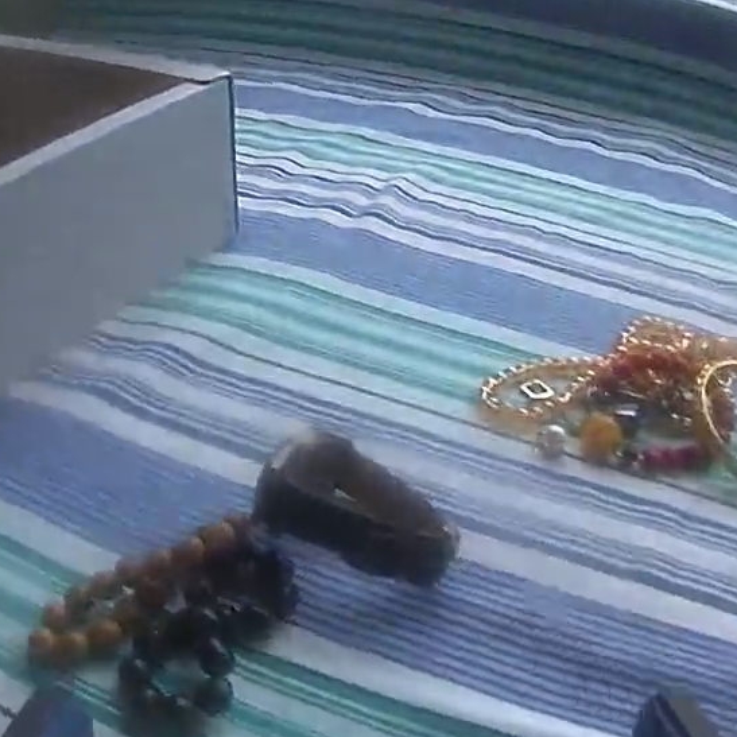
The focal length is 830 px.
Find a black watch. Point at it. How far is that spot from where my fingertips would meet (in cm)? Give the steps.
Where the fingertips would meet: pixel (368, 690), depth ≈ 12.9 cm
Black watch: pixel (317, 492), depth ≈ 28.1 cm
Ahead = object depth - fingertip depth = 28.1 - 12.9 = 15.2 cm
Right of the fingertips ≈ -1.6 cm
Down from the fingertips ≈ -2.6 cm
Distance = sqrt(ahead^2 + right^2 + down^2) = sqrt(15.2^2 + (-1.6)^2 + (-2.6)^2) = 15.5 cm
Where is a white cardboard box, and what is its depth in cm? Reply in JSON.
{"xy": [39, 182], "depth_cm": 32.5}
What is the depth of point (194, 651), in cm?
27.0
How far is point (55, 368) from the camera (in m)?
0.373
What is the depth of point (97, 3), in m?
0.742
